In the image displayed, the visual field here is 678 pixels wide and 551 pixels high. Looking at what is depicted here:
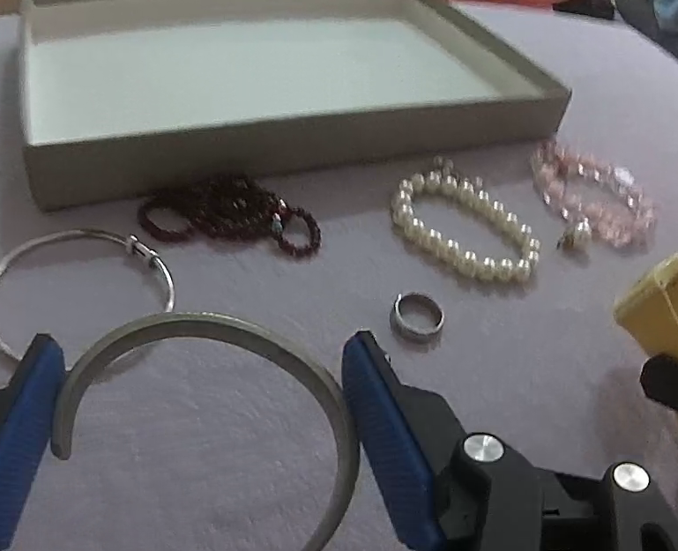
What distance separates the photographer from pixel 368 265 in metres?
0.232

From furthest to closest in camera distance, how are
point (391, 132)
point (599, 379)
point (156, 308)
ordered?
point (391, 132)
point (599, 379)
point (156, 308)

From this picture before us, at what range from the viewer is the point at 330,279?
0.728ft

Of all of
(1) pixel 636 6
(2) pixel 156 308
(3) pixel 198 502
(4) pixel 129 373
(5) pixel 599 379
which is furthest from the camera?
(1) pixel 636 6

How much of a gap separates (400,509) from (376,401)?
23mm

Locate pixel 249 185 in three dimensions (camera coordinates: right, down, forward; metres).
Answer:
(-0.040, -0.040, 0.236)

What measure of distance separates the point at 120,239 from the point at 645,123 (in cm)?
44.8

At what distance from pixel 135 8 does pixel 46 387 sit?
338 millimetres

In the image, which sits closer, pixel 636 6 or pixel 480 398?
pixel 480 398

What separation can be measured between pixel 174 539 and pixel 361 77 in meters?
0.302

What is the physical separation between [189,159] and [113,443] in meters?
0.125

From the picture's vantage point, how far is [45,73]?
28.0 cm

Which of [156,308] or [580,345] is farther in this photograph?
[580,345]

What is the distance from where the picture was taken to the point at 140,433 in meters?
0.159

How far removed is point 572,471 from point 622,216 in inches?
7.21

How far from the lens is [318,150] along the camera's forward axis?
255 mm

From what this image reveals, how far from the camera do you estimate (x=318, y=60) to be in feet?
1.157

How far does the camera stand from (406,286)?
0.229m

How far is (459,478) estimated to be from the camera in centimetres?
7.9

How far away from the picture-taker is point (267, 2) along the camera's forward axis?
0.388 m

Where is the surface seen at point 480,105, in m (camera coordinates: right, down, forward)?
(0.082, -0.091, 0.286)

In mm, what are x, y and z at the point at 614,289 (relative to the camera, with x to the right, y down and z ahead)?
(147, 11, 259)

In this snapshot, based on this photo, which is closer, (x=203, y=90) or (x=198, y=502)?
(x=198, y=502)
